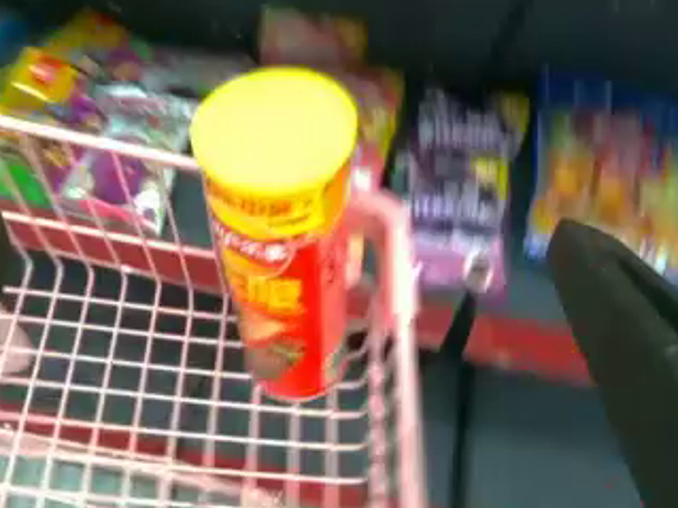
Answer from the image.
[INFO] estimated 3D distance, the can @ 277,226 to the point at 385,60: 51.2 centimetres
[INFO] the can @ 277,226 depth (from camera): 30.5 centimetres
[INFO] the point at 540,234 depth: 65.9 centimetres
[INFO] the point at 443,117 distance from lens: 74.8 centimetres
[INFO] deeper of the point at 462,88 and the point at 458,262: The point at 462,88
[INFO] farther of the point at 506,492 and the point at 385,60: The point at 506,492
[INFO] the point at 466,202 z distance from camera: 69.1 centimetres
